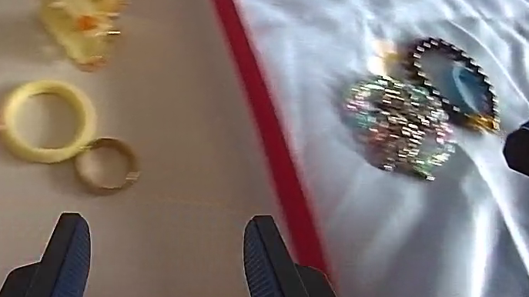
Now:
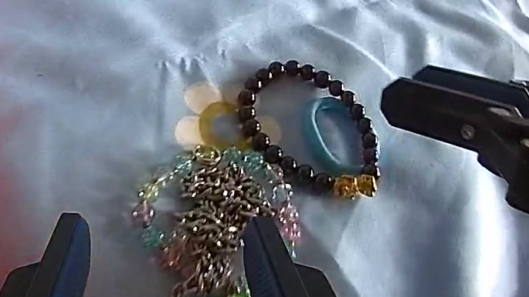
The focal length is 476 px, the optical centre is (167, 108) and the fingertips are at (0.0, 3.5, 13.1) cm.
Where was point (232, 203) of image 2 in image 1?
[411, 113]
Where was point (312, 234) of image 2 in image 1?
[458, 146]
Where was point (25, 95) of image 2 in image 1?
[269, 14]
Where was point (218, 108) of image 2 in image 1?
[394, 57]
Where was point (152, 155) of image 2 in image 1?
[357, 73]
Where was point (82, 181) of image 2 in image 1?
[315, 77]
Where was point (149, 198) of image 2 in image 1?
[359, 99]
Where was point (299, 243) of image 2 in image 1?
[450, 149]
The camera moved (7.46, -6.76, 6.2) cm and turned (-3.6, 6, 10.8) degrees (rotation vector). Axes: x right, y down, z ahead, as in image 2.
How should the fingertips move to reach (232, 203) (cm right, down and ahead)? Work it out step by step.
In image 1: (411, 113)
Lens distortion: noticeable, but triangulation still works here
Corrected for the turn = (411, 113) rotated by (3.6, -6, -10.8) degrees = (346, 44)
Shift in y = 44 - 203 = -159 px
Pixels from centre = 44 - 108 = -64 px
Depth = (focal length * move down - pixels from centre * move ahead) / shift = (476 * (-6.76) - (-64) * 6.2) / (-159) = (-3217.76 - (-396.8)) / (-159) = -2820.96 / (-159) = 17.7 cm
Right of the camera = (x - centre x) * depth / focal length = (232 - 167) * 17.7 / 476 = 2.4 cm
Down from the camera = (y - centre y) * depth / focal length = (203 - 108) * 17.7 / 476 = 3.5 cm
From the fingertips = (right, down, depth) - fingertips = (2.4, 3.5, 17.7) - (0.0, 3.5, 13.1) = (2.4, 0.0, 4.6) cm
Between the fingers? no
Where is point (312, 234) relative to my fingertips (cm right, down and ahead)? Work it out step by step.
In image 1: (458, 146)
Lens distortion: noticeable, but triangulation still works here
Corrected for the turn = (458, 146) rotated by (3.6, -6, -10.8) degrees = (393, 67)
Shift in y = 67 - 234 = -167 px
Pixels from centre = 67 - 108 = -41 px
Depth = (focal length * move down - pixels from centre * move ahead) / shift = (476 * (-6.76) - (-41) * 6.2) / (-167) = (-3217.76 - (-254.2)) / (-167) = -2963.56 / (-167) = 17.7 cm
Right of the camera ≈ 5.7 cm
Down from the camera ≈ 5.0 cm
From the fingertips = (right, down, depth) - fingertips = (5.7, 5.0, 17.7) - (0.0, 3.5, 13.1) = (5.7, 1.5, 4.6) cm
Between the fingers? no
